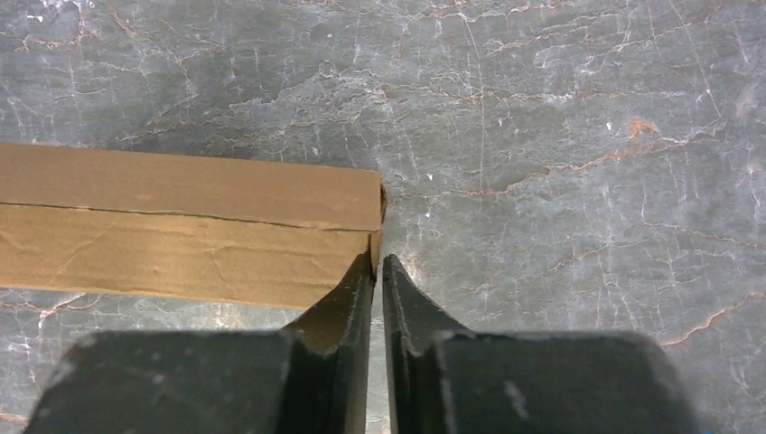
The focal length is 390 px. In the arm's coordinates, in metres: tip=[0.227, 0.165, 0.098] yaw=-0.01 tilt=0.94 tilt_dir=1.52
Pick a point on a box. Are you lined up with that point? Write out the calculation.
Box: pixel (97, 228)
Spot straight below the gripper: (371, 253)
Offset right in the image ≈ -0.104 m
Offset up in the image ≈ 0.013 m
Image right, in the arm's axes = (cos(yaw), sin(yaw)) = (cos(-0.01), sin(-0.01)) = (1.000, -0.010)
Image up, in the arm's axes = (-sin(yaw), cos(yaw)) = (0.010, 1.000)
Move = offset right * image right + offset up * image up = -0.104 * (1.000, -0.010) + 0.013 * (0.010, 1.000) = (-0.104, 0.014) m
Target = tip + move = (0.227, 0.165) + (-0.104, 0.014) = (0.123, 0.179) m
Length of the move = sqrt((-0.104)^2 + 0.014^2) = 0.105 m
Lined up (within 0.02 m)? 0.105 >= 0.02, so no
